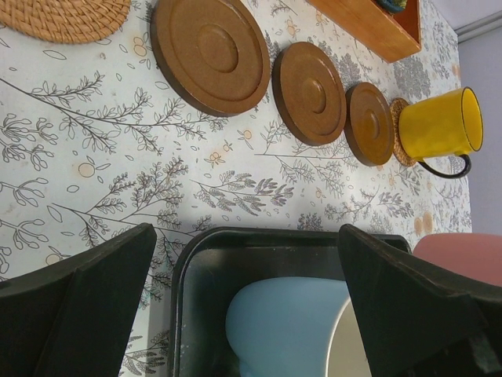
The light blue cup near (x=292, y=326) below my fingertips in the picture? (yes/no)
Yes.
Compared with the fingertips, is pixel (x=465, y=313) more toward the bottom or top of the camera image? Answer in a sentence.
Pixel (x=465, y=313) is closer to the bottom edge than the fingertips.
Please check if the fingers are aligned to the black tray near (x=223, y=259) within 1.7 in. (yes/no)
no
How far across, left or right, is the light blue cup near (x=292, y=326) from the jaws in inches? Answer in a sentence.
That's 1.1 in right.
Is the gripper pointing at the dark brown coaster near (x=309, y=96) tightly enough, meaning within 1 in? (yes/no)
no
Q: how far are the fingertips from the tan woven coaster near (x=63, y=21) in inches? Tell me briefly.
roughly 6.4 in
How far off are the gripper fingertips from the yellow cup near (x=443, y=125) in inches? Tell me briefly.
Looks like 14.5 in.
